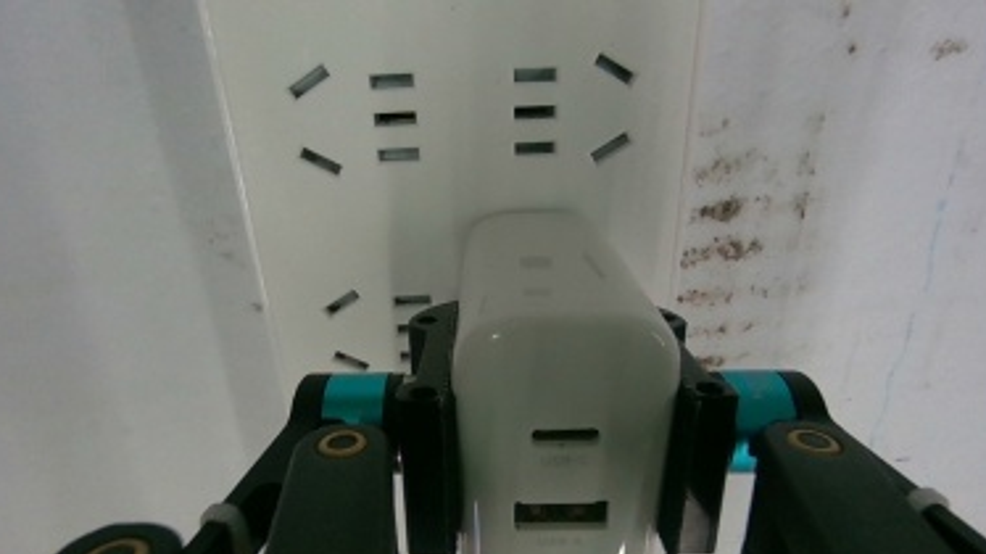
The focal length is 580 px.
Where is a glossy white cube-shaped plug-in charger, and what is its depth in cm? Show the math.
Pixel: (565, 368)
Edge pixels: (457, 408), (670, 408)
Size in the image = 670 − 457 = 213 px
True size ≈ 2.8 cm
Depth = focal length × true size / size in the image = 580 × 2.8 / 213 = 7.6 cm
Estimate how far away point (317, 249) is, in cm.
11.2
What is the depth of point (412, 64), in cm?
9.9
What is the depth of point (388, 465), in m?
0.067
